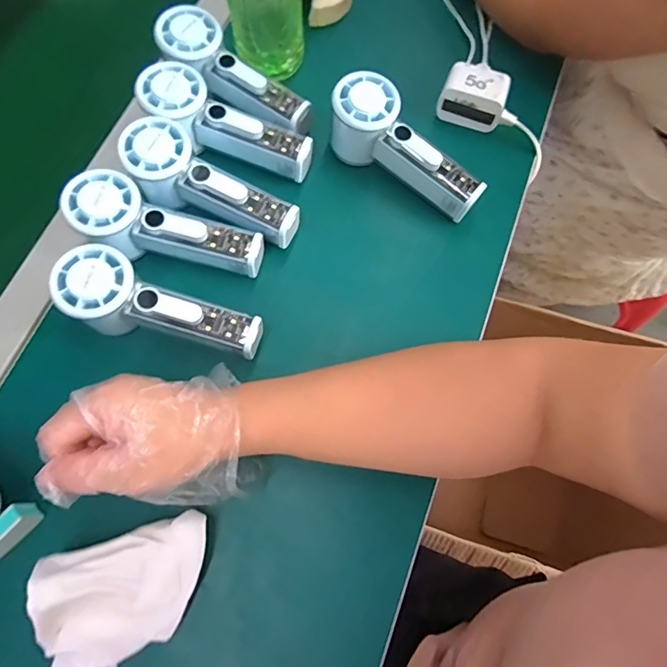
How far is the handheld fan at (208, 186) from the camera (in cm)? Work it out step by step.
Edges: (123, 132), (288, 247)
True size ≈ 17.1 cm
Size in pixels = √((288 - 123)² + (247 - 132)²) = 201 px
Focal length ≈ 460 px
Distance from the camera = focal length × true size / size in pixels = 460 × 17.1 / 201 = 39.1 cm
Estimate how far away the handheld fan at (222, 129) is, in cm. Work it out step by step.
Edges: (139, 76), (306, 176)
True size ≈ 17.3 cm
Size in pixels = √((306 - 139)² + (176 - 76)²) = 195 px
Distance from the camera = focal length × true size / size in pixels = 460 × 17.3 / 195 = 40.8 cm
